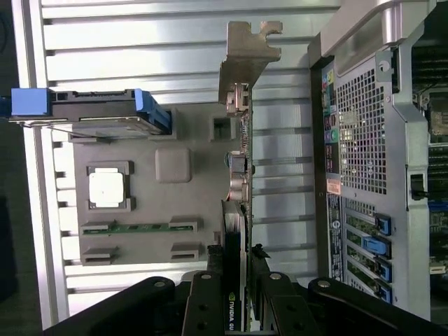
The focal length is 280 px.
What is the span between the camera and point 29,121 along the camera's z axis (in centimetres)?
21.2

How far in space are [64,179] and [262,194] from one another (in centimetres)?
26.8

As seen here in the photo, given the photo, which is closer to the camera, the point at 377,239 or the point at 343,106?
the point at 377,239

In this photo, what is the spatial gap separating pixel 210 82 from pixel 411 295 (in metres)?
0.31

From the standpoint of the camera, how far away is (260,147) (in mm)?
372

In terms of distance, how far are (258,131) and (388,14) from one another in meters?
0.19

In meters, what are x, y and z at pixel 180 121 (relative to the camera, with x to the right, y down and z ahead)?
(-0.056, -0.064, 0.355)

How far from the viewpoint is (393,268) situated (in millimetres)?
228

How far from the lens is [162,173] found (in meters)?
0.22

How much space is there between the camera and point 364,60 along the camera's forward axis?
0.25 m

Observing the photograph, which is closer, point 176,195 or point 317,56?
point 317,56

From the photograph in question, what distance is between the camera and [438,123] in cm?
35.5

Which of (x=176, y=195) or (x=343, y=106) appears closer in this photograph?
(x=343, y=106)

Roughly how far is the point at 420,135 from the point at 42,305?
485 millimetres

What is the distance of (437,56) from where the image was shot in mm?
351

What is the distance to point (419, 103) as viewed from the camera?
35.2cm

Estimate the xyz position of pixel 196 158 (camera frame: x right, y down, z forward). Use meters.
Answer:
(-0.035, -0.017, 0.366)
